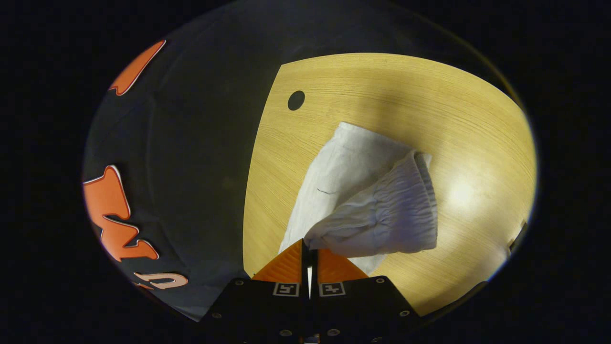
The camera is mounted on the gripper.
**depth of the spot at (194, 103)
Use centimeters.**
Looks like 24.3 cm.

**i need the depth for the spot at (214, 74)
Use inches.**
It's roughly 9.3 in from the lens.

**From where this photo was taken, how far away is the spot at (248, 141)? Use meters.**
Close to 0.425 m.

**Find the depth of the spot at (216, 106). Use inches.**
Estimated at 11.5 in.

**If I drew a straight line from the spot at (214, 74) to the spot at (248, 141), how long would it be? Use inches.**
It comes to 9.9 in.

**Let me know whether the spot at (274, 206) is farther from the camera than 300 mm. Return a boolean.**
True

